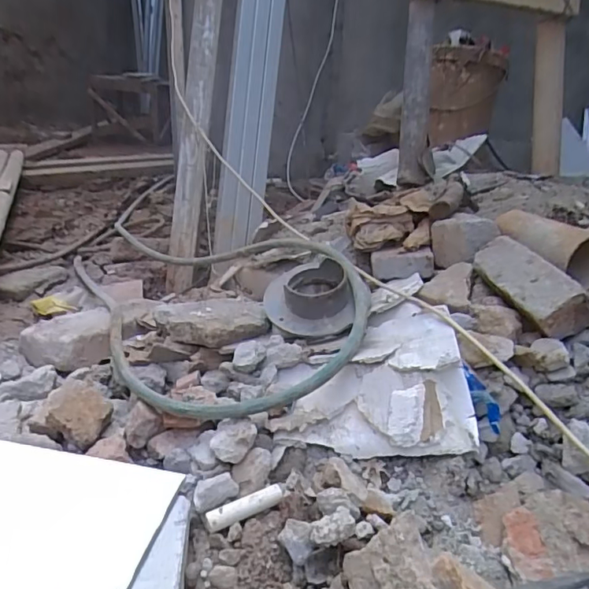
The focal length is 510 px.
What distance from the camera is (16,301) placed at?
1.258 m

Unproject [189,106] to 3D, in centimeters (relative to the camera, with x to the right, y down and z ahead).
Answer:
(-27.4, -49.0, 134.2)

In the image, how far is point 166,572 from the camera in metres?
0.511

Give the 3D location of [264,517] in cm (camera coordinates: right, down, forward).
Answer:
(-3.6, 26.2, 60.4)

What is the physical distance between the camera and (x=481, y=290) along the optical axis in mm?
835

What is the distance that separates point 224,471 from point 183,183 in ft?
3.064

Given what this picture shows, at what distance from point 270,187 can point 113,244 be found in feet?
3.417

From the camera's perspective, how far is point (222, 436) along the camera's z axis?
643 mm

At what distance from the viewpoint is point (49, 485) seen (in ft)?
2.002

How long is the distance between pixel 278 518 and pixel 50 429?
33.9 centimetres

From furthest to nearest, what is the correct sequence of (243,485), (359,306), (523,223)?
1. (523,223)
2. (359,306)
3. (243,485)

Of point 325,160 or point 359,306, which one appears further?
point 325,160

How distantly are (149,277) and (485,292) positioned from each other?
891 mm

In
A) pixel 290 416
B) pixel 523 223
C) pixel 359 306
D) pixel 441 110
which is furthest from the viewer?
pixel 441 110

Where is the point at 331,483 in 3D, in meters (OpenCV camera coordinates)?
(0.043, 0.222, 0.605)

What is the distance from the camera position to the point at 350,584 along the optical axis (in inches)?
20.84

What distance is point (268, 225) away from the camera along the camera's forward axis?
122.9 cm

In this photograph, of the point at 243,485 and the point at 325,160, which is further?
the point at 325,160

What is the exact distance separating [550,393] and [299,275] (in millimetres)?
418

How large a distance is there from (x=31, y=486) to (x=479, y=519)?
53.0 cm

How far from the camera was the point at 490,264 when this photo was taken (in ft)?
2.671

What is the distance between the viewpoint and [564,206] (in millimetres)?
1087

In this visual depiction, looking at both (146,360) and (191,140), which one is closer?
(146,360)
